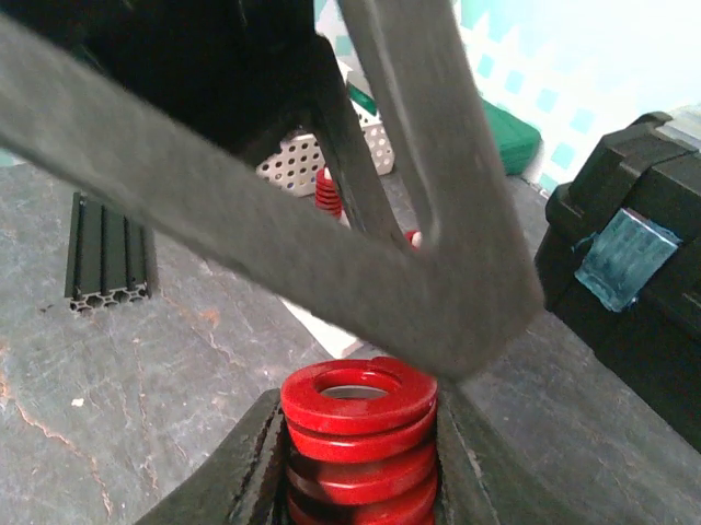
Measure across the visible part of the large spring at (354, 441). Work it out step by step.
Physical size ≈ 2.7 cm
Edges: (293, 442), (434, 440)
Size in pixels = √((434 − 293)² + (442 − 440)²) = 141 px
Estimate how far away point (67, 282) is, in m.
0.350
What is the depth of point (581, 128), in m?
0.526
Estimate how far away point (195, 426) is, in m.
0.295
